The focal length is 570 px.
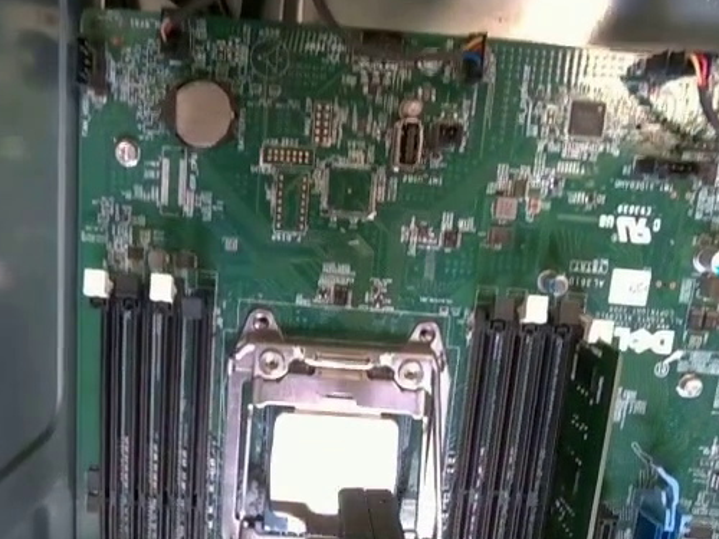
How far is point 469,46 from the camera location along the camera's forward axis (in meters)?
0.16

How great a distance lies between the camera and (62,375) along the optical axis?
185mm

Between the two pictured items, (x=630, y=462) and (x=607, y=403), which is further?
(x=630, y=462)

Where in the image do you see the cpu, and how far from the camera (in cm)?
[325,454], 19.1 cm

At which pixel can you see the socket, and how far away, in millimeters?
(266, 364), 187 millimeters

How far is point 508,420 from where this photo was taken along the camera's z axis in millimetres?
197

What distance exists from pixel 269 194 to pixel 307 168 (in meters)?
0.01

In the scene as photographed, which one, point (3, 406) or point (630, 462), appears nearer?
point (3, 406)

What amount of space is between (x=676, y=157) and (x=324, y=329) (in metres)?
0.13

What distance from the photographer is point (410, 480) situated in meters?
0.20

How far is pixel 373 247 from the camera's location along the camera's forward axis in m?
0.19

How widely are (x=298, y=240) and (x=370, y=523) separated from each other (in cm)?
9.7

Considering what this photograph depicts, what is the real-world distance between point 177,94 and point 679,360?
7.55 inches

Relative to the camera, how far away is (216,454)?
7.76 inches

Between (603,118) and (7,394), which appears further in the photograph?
(603,118)

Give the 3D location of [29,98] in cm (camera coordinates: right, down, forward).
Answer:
(-9.4, -4.9, 15.6)

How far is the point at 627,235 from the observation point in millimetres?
196

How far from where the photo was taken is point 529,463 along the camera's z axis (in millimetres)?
200

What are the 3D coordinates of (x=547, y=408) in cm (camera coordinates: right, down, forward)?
(6.4, 4.8, 19.7)
